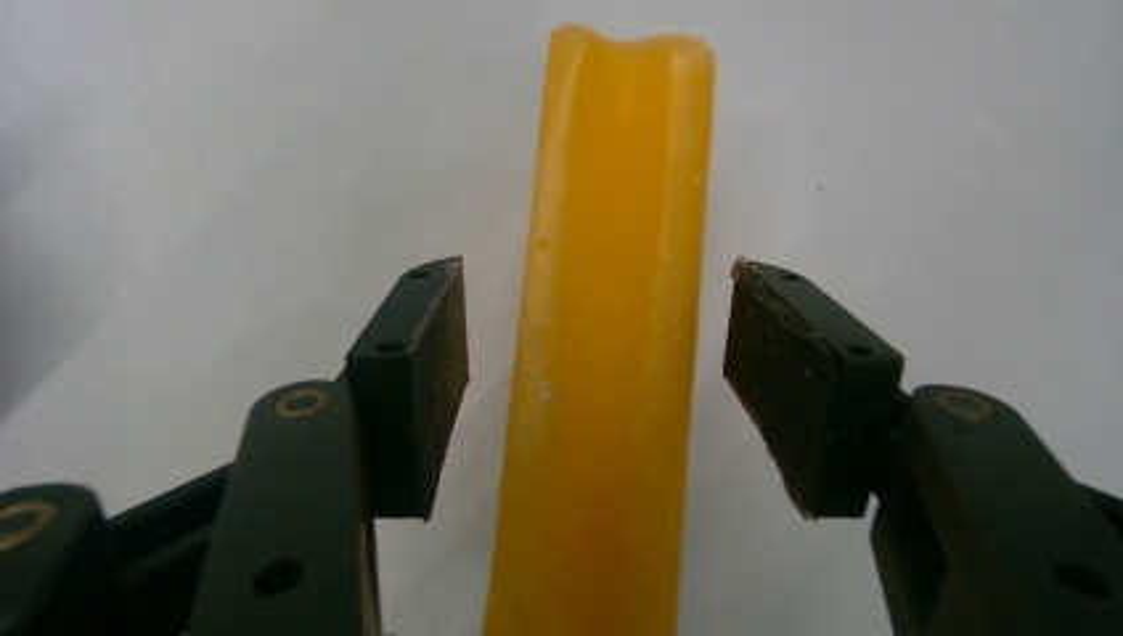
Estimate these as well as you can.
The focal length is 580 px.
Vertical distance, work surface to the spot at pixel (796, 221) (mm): 0
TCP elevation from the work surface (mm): 50
